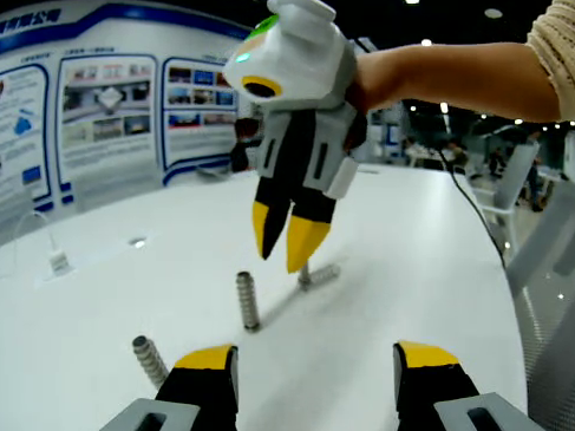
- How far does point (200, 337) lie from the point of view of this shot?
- It's about 197 millimetres away.
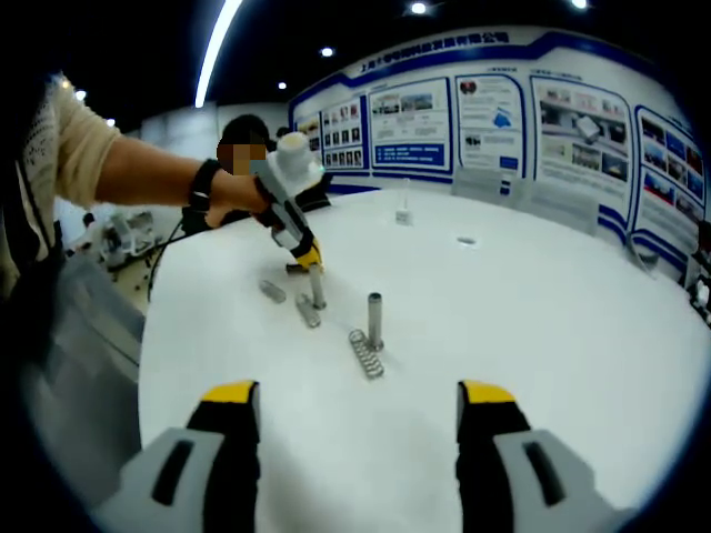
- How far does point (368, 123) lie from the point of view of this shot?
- It's about 2544 millimetres away.
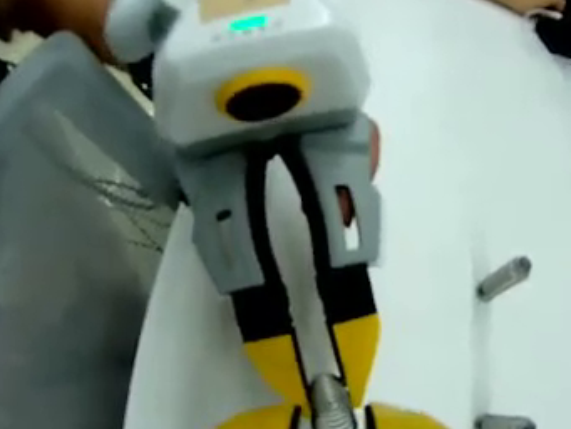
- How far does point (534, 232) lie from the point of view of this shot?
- It's about 241 millimetres away.
